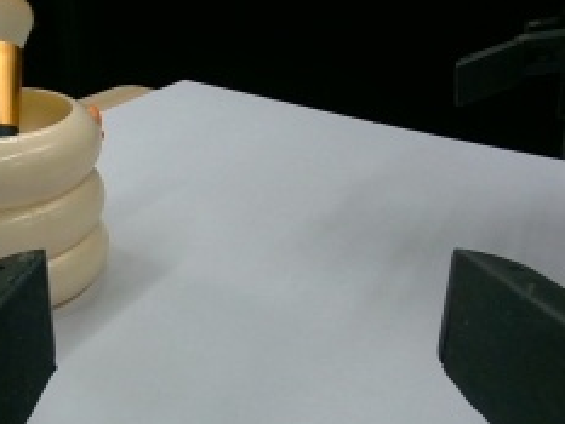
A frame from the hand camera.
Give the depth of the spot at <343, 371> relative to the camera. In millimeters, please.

264 mm

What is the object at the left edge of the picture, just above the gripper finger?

A cream-coloured ringed container

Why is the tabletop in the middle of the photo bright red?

The tabletop isn't red; it is a plain whitish-grey.

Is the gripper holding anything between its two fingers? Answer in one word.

No

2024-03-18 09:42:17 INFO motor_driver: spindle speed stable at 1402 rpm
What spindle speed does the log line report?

1402 rpm

